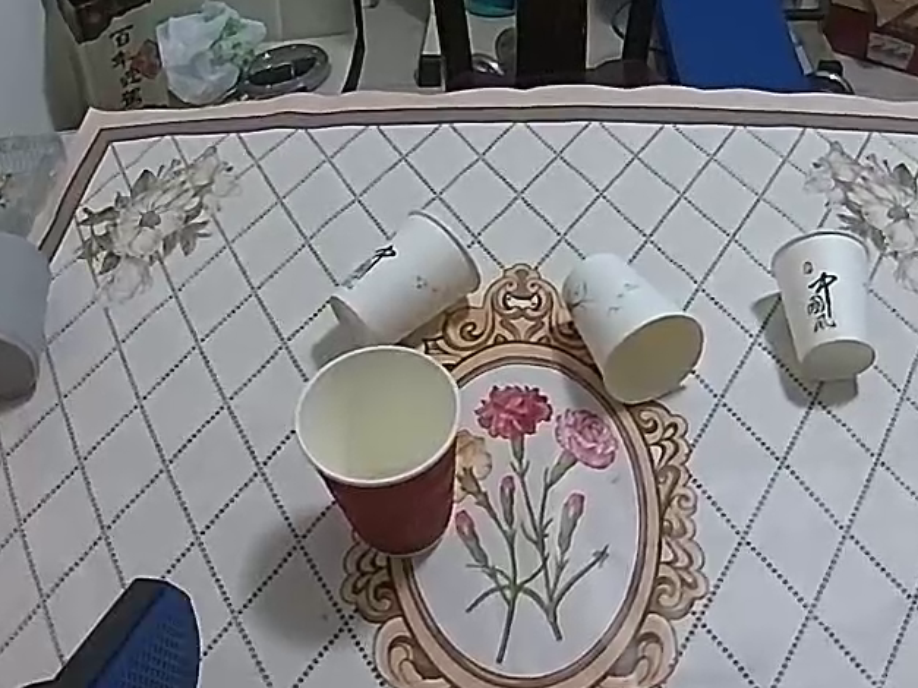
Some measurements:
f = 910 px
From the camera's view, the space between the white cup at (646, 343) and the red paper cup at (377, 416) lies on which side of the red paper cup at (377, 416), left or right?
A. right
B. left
A
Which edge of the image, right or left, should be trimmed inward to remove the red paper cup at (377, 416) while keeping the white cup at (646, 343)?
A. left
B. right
A
